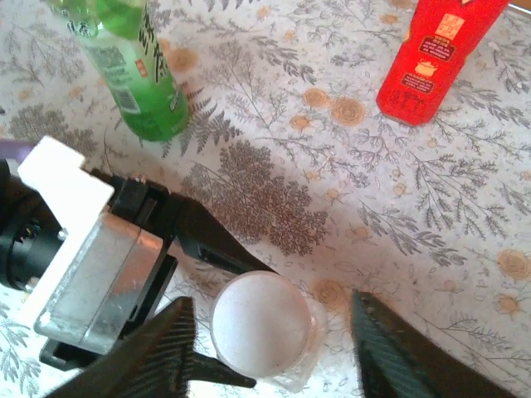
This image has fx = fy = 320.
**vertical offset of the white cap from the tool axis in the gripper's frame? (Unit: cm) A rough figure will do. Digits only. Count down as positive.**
+2

